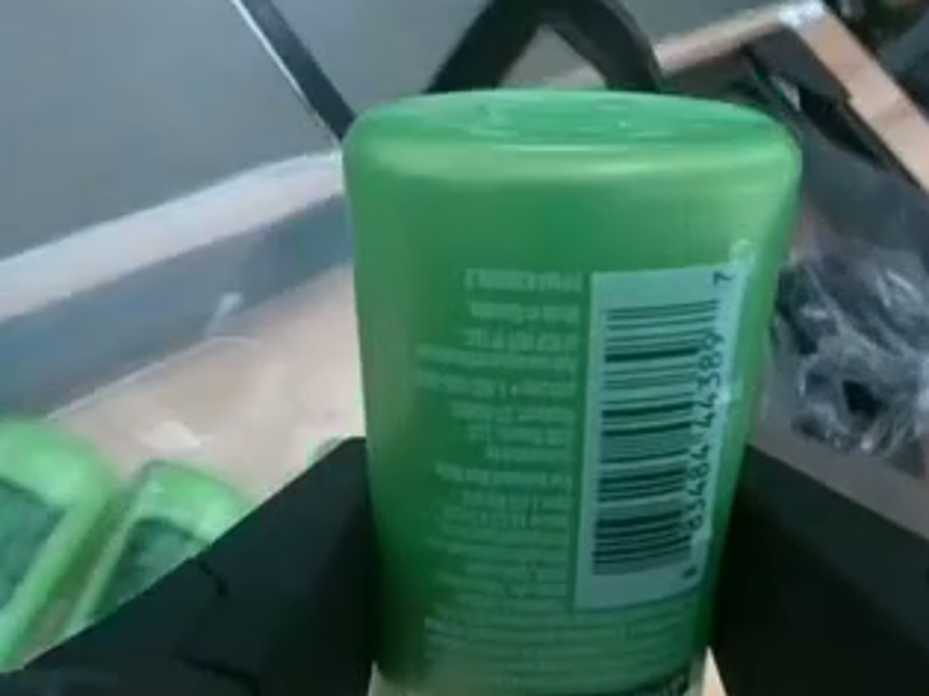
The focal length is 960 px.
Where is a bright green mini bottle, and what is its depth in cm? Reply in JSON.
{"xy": [570, 216], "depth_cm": 7.0}
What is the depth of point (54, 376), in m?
0.275
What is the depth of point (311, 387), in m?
0.329
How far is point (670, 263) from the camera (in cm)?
7.2
